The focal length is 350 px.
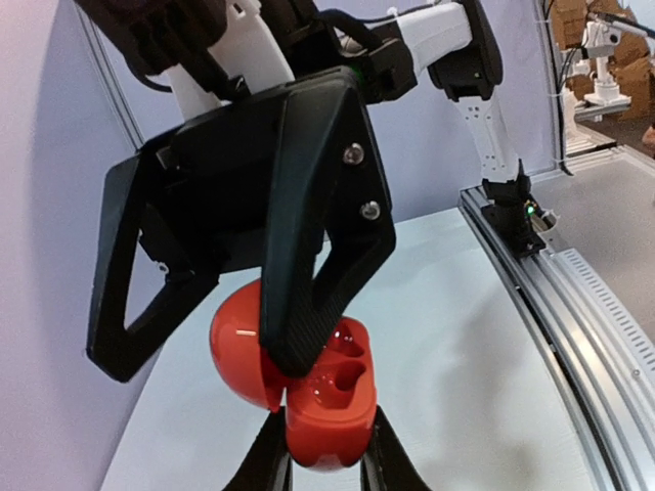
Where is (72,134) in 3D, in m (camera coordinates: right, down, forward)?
(-0.527, -0.222, 0.574)

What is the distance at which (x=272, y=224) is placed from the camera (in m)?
0.078

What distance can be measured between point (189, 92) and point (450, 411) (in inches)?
17.06

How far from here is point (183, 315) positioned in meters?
0.120

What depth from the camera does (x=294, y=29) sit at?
6.93 inches

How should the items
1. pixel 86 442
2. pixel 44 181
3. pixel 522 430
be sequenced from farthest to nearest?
1. pixel 44 181
2. pixel 86 442
3. pixel 522 430

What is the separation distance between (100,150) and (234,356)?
0.796 meters

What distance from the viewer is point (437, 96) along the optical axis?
2.346 ft

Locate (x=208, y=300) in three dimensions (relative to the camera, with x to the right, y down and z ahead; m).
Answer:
(-0.279, 0.143, 0.800)

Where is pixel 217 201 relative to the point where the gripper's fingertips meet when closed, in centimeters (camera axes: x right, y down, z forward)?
(-4.3, -6.8, 4.1)

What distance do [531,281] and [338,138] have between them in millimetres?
554

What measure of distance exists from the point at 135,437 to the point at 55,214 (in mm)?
427

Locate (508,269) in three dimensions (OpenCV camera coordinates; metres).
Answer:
(0.325, 0.051, 0.557)

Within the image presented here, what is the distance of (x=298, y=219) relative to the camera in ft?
0.253

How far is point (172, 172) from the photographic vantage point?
12.7cm

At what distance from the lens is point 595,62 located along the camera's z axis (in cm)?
96.1

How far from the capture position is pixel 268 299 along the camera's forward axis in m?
0.070

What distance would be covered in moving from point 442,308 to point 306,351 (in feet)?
1.688

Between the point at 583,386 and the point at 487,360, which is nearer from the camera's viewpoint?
the point at 583,386

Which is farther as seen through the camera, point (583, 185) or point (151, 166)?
point (583, 185)

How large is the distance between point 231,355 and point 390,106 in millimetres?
757

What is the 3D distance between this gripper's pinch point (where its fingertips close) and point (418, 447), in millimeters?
348

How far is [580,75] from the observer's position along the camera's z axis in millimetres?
952

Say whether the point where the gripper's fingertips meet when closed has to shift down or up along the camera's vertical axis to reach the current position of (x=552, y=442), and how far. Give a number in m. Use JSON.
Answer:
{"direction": "down", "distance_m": 0.177}

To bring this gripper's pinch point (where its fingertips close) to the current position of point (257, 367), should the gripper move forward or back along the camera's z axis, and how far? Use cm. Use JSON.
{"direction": "back", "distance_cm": 2.2}

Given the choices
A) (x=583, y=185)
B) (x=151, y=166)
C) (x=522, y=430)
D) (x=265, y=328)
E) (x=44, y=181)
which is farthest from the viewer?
(x=583, y=185)

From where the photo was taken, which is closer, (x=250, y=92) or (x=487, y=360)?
(x=250, y=92)
